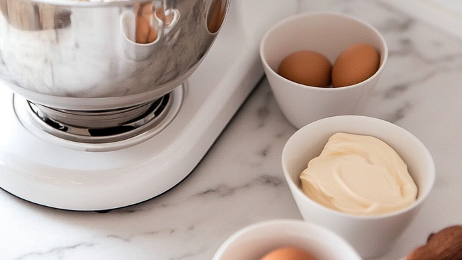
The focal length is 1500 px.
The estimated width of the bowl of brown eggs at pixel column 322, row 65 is 3.6 inches.
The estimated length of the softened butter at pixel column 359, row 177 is 2.9 inches.
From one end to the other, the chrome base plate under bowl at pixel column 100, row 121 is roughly 4.3 inches.
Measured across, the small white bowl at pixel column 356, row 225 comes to 3.9 inches.
